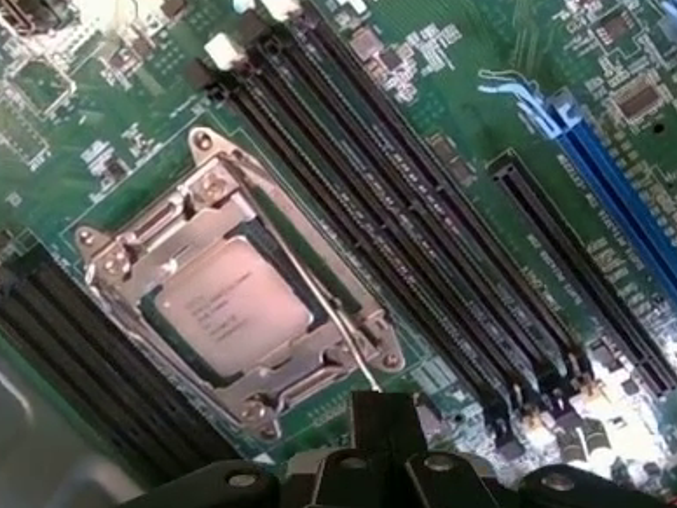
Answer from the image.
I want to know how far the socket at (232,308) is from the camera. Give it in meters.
0.222 m
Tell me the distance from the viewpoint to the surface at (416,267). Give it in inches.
8.3 in
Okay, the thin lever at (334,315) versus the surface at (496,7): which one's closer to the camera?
the surface at (496,7)
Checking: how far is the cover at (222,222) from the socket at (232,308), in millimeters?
30 mm
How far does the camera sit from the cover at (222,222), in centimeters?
21.0 cm
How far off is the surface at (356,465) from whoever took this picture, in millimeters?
112 mm
